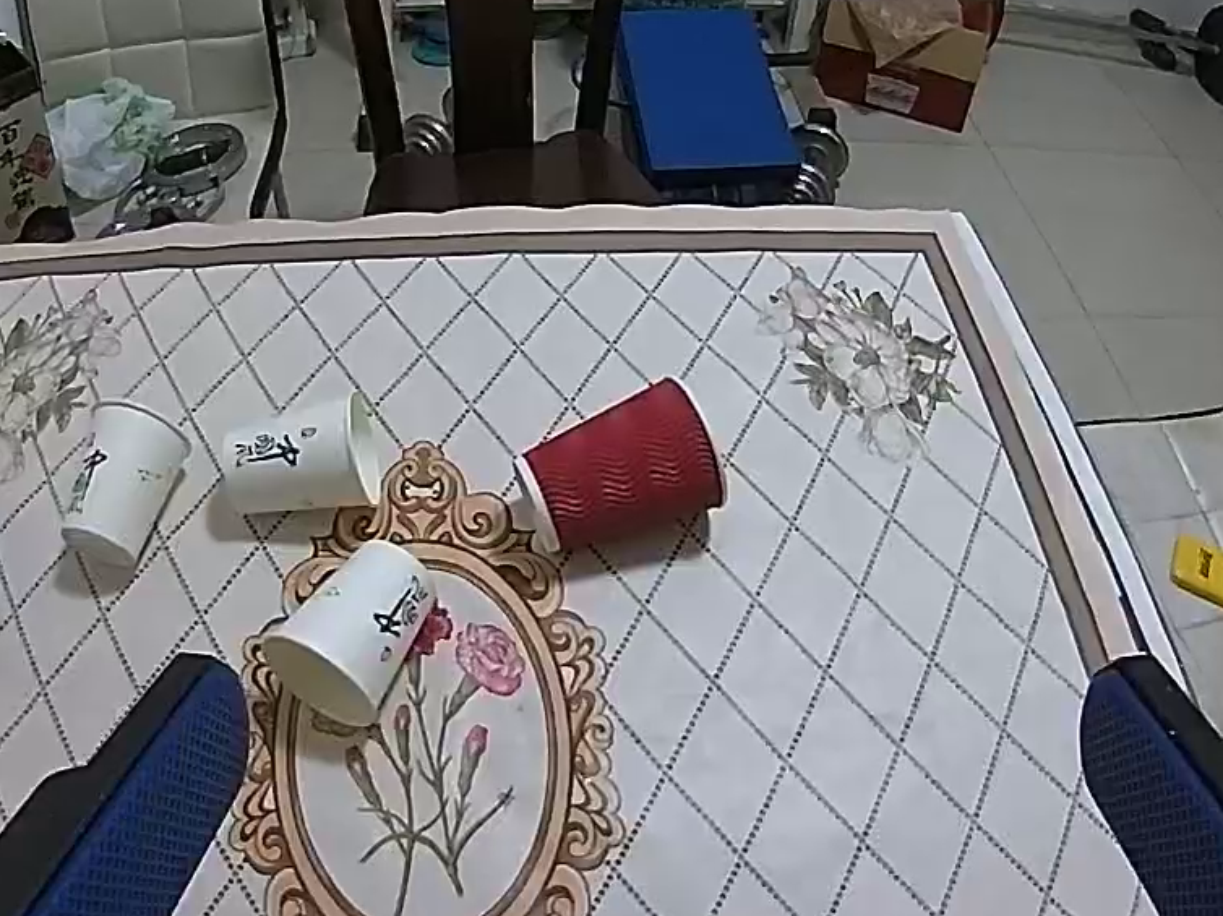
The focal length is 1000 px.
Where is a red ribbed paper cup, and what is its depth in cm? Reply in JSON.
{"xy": [631, 472], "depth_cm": 58.5}
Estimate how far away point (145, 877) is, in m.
0.082
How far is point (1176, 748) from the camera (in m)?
0.088
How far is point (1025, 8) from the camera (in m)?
2.689
